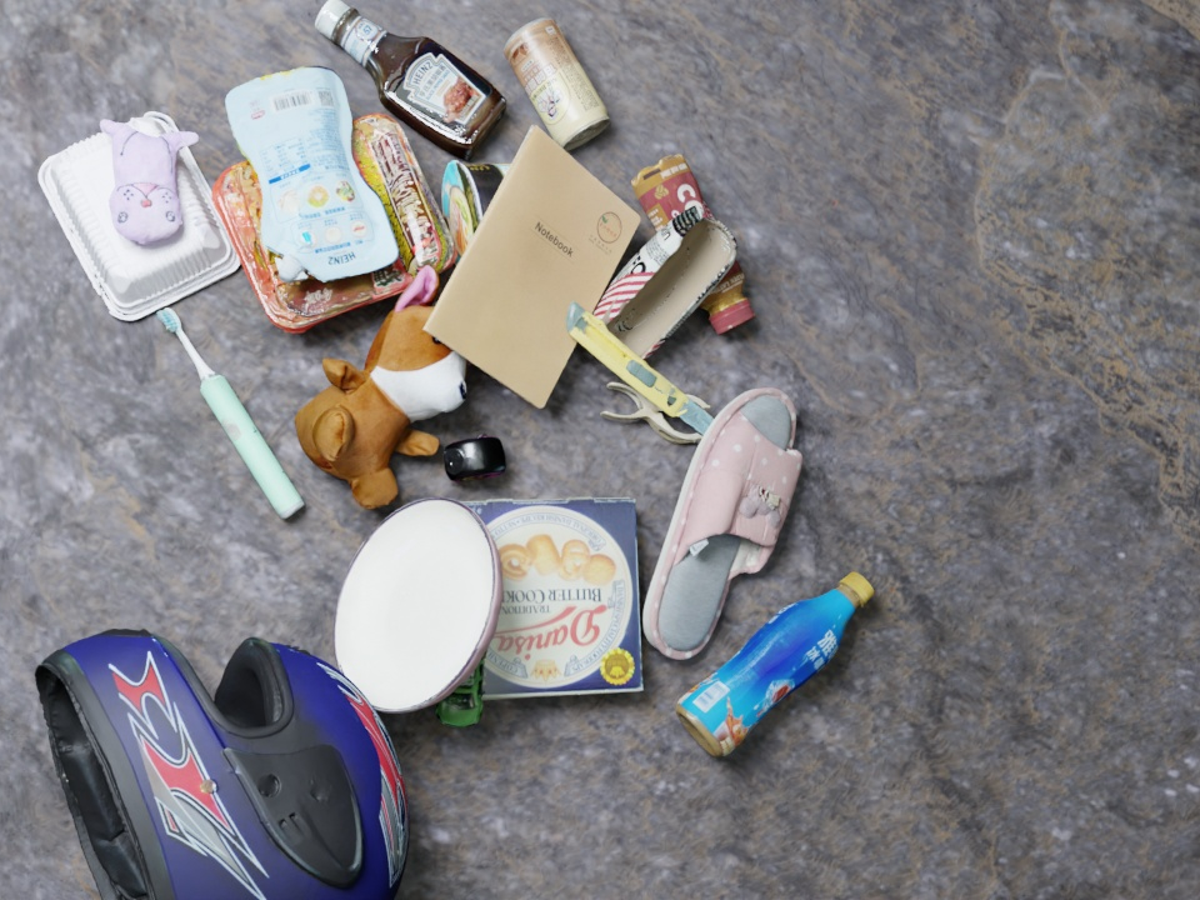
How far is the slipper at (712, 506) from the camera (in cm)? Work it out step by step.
Opposite edges: (772, 387), (681, 660)
Real span parallel to the image plane ≈ 26.9 cm
Span in pixels = √((772 - 681)² + (660 - 387)²) = 288 px
Focal length ≈ 1150 px
Distance from the camera = focal length × real span / span in pixels = 1150 × 26.9 / 288 = 107.4 cm
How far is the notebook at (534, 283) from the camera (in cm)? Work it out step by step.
Opposite edges: (590, 171), (482, 371)
Real span parallel to the image plane ≈ 20.4 cm
Span in pixels = √((590 - 482)² + (371 - 171)²) = 227 px
Distance from the camera = focal length × real span / span in pixels = 1150 × 20.4 / 227 = 103.3 cm
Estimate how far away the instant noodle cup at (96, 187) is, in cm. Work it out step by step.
Opposite edges: (101, 121), (189, 294)
Real span parallel to the image plane ≈ 17.8 cm
Span in pixels = √((189 - 101)² + (294 - 121)²) = 194 px
Distance from the camera = focal length × real span / span in pixels = 1150 × 17.8 / 194 = 105.5 cm
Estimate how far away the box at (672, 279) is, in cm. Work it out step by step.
Opposite edges: (721, 223), (614, 335)
Real span parallel to the image plane ≈ 14.6 cm
Span in pixels = √((721 - 614)² + (335 - 223)²) = 155 px
Distance from the camera = focal length × real span / span in pixels = 1150 × 14.6 / 155 = 108.3 cm
